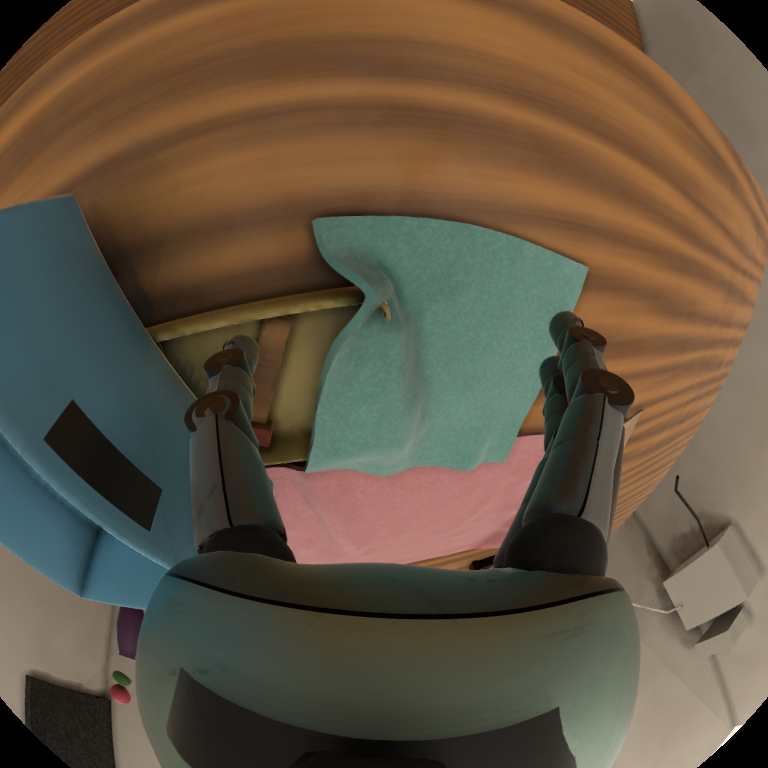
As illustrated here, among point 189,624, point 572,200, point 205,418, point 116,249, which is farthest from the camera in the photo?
point 572,200

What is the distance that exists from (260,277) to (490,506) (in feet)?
1.19

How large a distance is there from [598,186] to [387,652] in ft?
0.86

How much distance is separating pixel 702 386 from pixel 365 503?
0.69 metres

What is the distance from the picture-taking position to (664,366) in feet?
0.92

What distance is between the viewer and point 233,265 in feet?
0.47

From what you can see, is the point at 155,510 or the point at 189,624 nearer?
the point at 189,624

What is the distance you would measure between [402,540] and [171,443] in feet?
1.06

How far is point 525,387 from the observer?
9.18 inches

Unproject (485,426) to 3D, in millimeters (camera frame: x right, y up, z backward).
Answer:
(89, -37, -249)

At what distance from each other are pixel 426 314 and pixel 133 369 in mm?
166

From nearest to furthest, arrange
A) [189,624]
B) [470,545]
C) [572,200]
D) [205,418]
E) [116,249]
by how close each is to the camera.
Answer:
[189,624], [205,418], [116,249], [572,200], [470,545]

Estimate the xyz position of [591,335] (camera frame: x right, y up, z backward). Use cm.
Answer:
(7.5, 1.8, -8.9)

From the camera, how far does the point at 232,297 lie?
0.505ft

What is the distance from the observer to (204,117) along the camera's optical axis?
3.55 inches

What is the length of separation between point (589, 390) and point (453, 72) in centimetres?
17.7

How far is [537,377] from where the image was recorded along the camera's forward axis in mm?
229

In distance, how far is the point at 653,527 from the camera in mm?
1020

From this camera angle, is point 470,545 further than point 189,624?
Yes

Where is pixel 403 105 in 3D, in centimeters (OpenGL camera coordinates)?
(1.0, 14.6, -10.8)

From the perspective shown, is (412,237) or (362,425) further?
(362,425)

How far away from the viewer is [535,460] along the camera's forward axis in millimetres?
306

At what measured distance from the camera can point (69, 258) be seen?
0.231 ft
